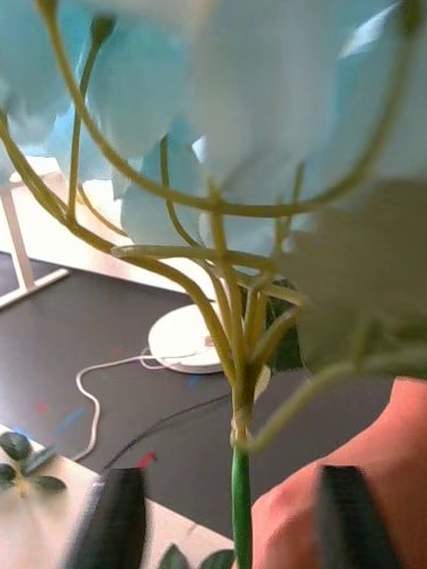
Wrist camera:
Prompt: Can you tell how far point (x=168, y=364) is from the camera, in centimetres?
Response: 197.7

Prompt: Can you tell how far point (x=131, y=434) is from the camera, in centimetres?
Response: 164.2

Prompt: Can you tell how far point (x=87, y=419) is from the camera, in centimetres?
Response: 172.8

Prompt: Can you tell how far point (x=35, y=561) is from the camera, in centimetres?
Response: 46.9

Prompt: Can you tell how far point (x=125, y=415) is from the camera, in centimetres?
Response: 173.7

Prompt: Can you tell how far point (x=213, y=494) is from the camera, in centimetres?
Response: 139.4

